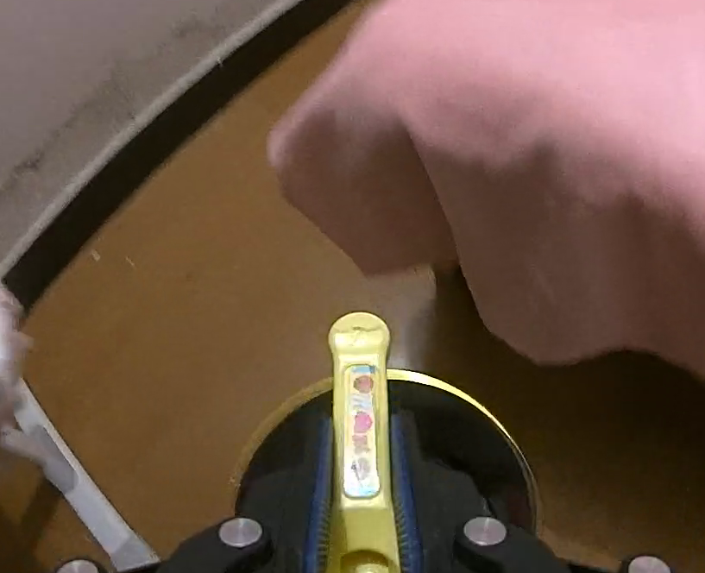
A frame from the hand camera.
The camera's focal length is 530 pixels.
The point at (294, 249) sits 80.7 cm from the camera.
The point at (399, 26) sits 33.4 cm from the camera.
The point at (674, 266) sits 26.8 cm from the camera.
